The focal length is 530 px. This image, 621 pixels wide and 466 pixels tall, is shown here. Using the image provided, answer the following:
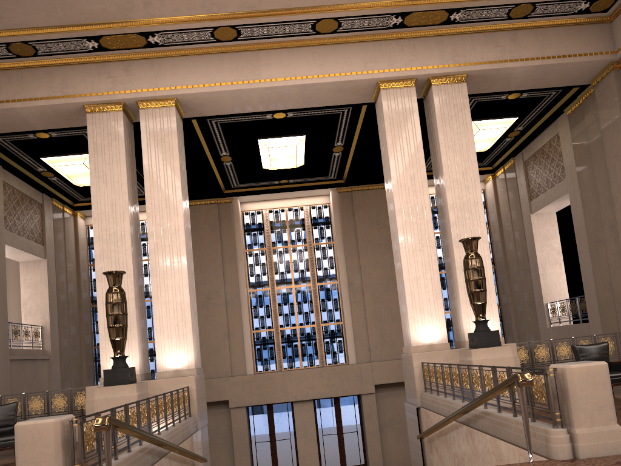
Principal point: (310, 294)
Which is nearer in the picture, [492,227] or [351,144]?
[351,144]

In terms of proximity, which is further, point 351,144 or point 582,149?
point 351,144

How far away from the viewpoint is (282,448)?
16467 millimetres

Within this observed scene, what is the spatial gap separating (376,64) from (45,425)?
29.2ft

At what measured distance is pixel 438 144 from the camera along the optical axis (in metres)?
10.6

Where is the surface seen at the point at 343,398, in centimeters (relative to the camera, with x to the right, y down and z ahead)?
(103, 324, 1667)

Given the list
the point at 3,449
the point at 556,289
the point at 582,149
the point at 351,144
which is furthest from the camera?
the point at 556,289

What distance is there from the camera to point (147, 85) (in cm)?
1031

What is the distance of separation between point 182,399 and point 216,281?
320 inches

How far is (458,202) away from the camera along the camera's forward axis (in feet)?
34.1

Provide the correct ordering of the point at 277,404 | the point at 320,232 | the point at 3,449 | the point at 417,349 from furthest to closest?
the point at 320,232
the point at 277,404
the point at 417,349
the point at 3,449

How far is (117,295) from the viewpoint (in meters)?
8.61

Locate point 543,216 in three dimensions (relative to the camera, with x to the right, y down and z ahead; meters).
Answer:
(6.70, -2.23, 15.36)

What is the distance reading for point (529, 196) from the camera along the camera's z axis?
1541cm

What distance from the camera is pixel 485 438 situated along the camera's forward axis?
633 centimetres

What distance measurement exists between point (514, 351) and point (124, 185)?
796cm

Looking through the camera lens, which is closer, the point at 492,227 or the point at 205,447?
the point at 205,447

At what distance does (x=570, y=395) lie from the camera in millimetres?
4772

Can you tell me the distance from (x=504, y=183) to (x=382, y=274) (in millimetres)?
4763

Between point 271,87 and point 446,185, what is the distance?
12.8 ft

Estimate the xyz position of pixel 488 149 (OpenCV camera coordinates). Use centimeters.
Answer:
(518, -422, 1556)

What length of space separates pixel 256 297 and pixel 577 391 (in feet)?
43.9

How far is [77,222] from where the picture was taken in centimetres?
1689
